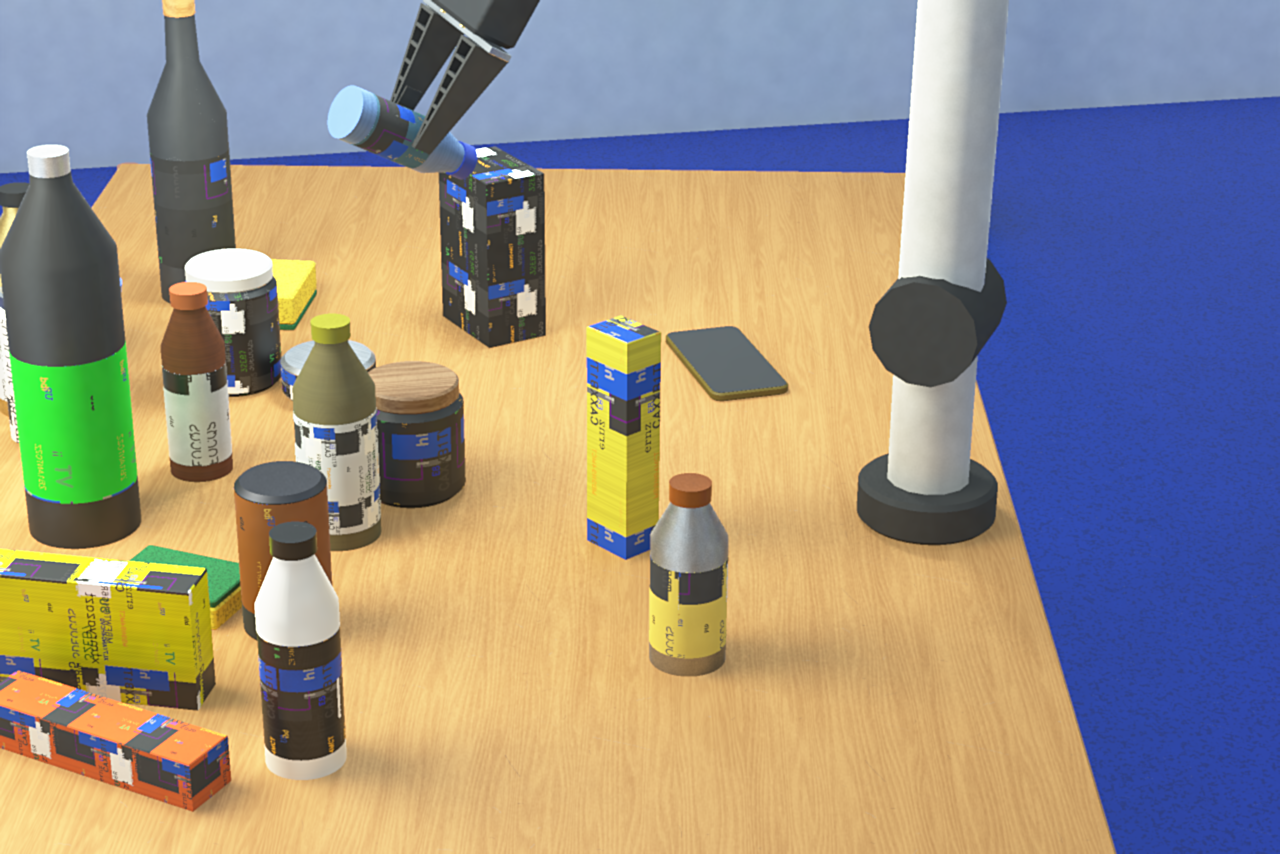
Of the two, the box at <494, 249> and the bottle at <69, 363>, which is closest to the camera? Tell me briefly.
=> Looks like the bottle.
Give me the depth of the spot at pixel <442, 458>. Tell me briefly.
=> Maybe 189 centimetres.
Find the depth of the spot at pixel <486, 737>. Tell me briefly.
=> It's 159 centimetres away.
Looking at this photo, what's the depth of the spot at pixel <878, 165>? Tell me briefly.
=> 545 centimetres from the camera.
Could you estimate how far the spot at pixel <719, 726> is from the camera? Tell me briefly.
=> Depth: 160 centimetres.
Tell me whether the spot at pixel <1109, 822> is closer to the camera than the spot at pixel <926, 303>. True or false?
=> False
